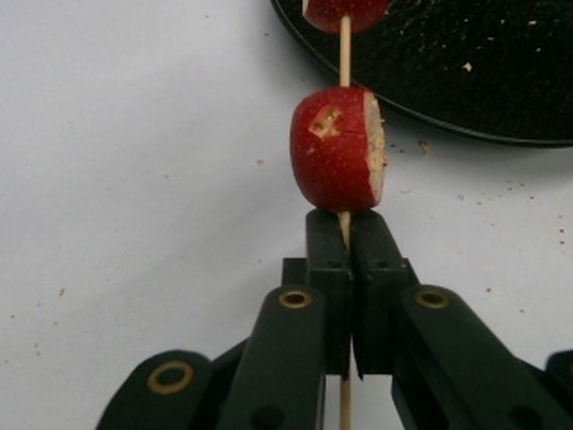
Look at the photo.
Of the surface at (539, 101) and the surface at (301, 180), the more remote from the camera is the surface at (539, 101).
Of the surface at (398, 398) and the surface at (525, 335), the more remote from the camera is the surface at (525, 335).
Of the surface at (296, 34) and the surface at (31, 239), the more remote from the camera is the surface at (296, 34).
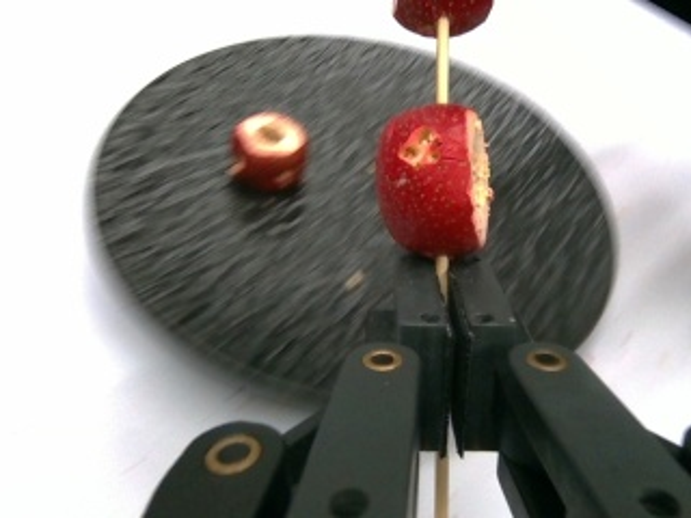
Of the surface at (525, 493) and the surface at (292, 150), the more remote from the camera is the surface at (292, 150).
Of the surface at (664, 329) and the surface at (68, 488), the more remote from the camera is the surface at (664, 329).
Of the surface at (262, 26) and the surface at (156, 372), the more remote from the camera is the surface at (262, 26).
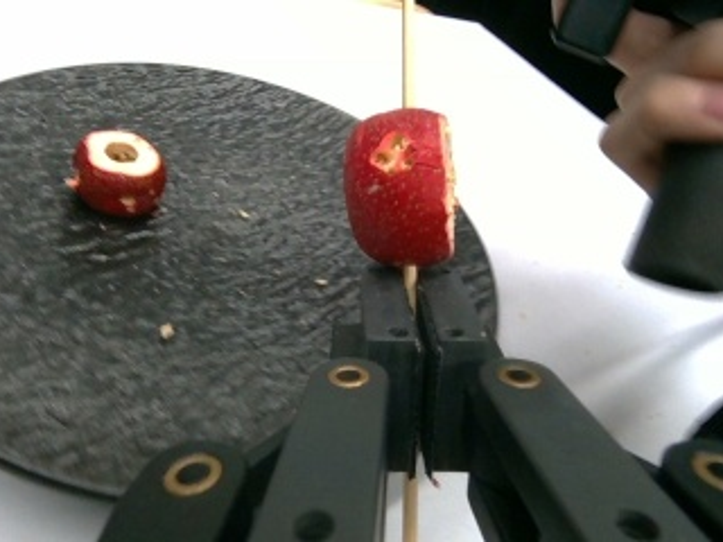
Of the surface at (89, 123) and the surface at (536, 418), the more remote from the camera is the surface at (89, 123).
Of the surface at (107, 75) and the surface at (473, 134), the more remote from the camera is the surface at (473, 134).
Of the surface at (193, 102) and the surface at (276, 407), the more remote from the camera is the surface at (193, 102).
